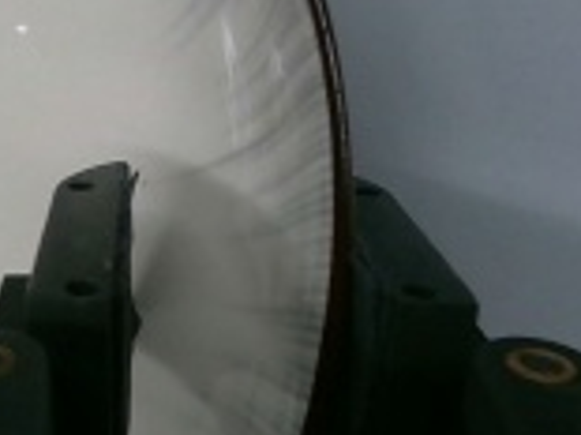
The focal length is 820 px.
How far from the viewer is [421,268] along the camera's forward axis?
83mm

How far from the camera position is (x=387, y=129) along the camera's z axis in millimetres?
162

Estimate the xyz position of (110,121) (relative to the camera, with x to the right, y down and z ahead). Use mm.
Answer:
(-36, -19, 159)

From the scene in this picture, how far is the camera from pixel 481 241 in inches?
6.27

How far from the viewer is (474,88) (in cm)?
16.5

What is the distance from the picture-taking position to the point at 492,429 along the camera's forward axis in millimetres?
67

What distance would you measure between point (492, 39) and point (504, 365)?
106 millimetres

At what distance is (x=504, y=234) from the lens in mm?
160

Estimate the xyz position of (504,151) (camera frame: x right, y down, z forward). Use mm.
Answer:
(39, -12, 163)

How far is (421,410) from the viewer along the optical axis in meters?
0.079

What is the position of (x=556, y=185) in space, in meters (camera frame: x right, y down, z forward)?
(0.048, -0.006, 0.162)

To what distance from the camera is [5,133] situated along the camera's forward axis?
16.5 cm

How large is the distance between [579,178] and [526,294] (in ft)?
0.079

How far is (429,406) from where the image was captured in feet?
0.260
